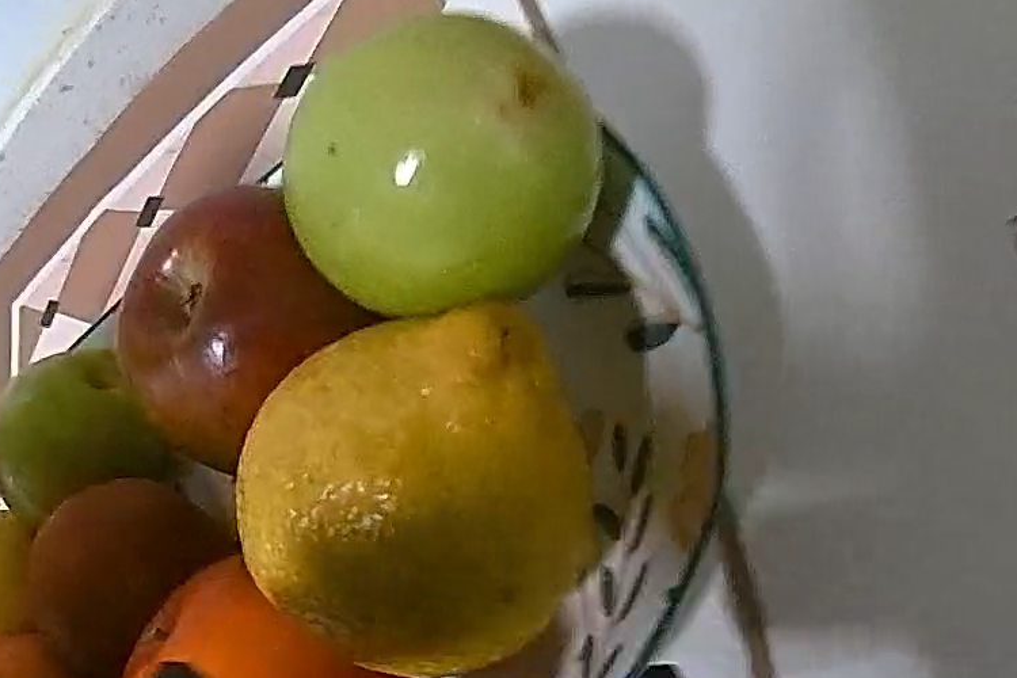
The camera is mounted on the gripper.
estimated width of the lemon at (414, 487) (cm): 5.7
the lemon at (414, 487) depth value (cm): 11.7
